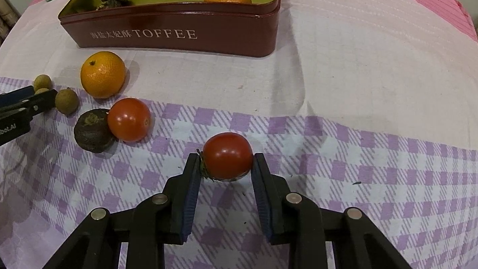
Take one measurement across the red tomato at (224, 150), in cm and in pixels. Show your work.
True size ≈ 2.9 cm
Opposite edges: (221, 132), (231, 181)
Size in pixels = √((231 - 221)² + (181 - 132)²) = 50 px
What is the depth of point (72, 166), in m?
0.137
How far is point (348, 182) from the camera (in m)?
0.113
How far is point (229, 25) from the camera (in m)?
0.138
